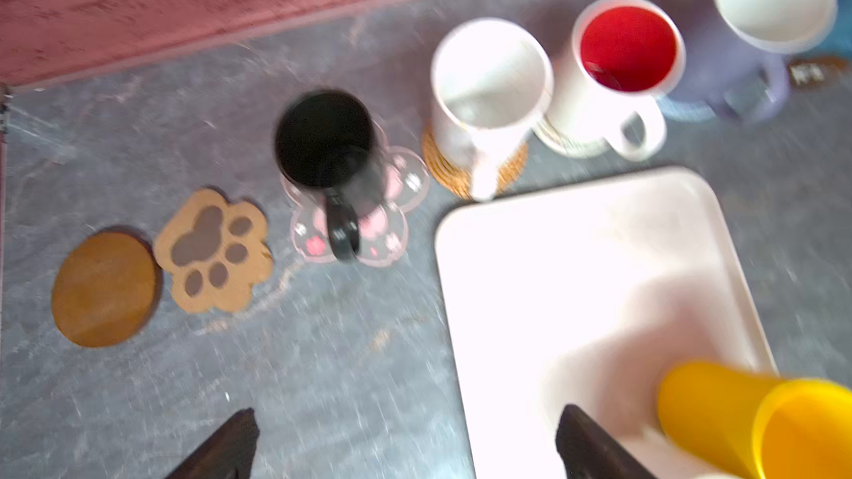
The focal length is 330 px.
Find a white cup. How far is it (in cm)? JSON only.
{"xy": [490, 68], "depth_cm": 29.8}
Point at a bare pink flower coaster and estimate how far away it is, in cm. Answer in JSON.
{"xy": [382, 228], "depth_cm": 33.8}
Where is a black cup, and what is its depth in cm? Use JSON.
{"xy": [327, 148], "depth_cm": 32.8}
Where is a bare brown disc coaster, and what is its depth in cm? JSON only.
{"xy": [108, 285], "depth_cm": 33.6}
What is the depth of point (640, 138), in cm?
34.1
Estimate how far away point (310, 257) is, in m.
0.339
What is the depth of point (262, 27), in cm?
40.0
